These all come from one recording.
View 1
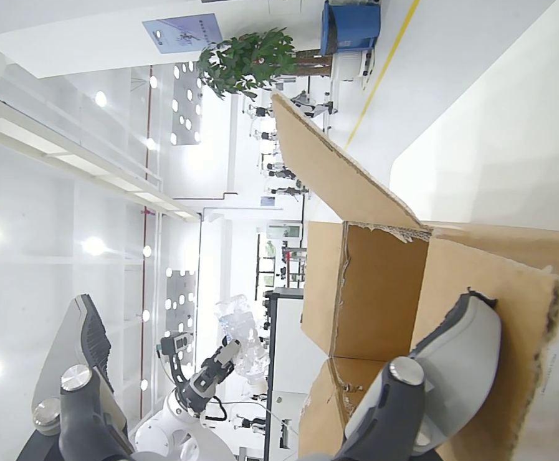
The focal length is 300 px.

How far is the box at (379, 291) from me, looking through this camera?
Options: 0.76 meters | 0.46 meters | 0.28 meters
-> 0.46 meters
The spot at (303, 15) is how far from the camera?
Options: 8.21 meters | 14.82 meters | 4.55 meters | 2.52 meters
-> 2.52 meters
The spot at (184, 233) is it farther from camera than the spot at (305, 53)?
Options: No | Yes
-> Yes
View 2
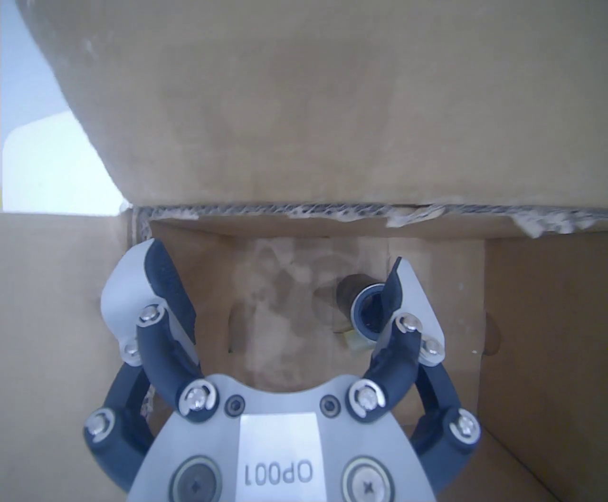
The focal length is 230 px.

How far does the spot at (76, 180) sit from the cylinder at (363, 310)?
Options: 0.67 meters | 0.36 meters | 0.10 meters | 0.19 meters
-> 0.36 meters
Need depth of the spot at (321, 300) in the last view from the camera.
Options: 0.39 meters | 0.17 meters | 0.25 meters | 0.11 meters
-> 0.25 meters
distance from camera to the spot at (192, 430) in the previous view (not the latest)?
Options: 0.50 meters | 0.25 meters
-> 0.50 meters
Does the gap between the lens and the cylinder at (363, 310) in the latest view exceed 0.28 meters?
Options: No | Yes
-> No
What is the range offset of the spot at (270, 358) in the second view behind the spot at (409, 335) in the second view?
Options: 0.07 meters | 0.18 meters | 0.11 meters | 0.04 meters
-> 0.18 meters
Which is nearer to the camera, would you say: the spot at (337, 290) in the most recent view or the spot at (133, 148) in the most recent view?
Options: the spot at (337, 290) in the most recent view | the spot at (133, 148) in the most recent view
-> the spot at (133, 148) in the most recent view
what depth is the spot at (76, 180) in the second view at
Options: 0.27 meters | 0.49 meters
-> 0.27 meters
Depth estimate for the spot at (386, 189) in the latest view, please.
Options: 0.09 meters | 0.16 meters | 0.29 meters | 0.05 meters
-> 0.09 meters
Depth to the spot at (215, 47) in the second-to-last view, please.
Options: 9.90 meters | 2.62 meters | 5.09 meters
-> 2.62 meters
